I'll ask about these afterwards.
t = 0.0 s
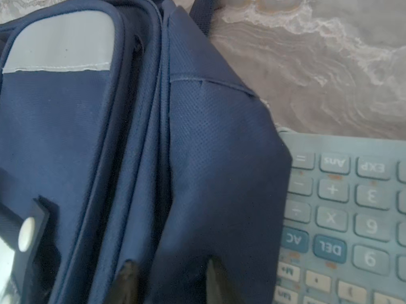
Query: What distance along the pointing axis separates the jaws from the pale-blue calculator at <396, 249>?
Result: 9 millimeters.
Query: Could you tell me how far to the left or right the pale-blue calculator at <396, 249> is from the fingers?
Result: 89 millimeters to the right.
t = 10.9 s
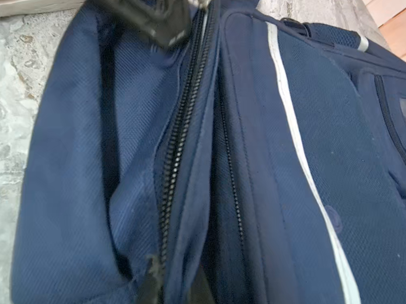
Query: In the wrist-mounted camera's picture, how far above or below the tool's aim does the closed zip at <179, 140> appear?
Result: 34 millimeters up.
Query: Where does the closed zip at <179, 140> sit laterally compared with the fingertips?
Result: 5 millimeters to the right.
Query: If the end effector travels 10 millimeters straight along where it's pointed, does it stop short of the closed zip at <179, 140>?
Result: Yes.
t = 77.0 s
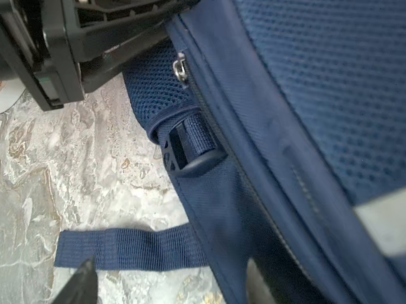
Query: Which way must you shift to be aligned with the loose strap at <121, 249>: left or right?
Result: Left.
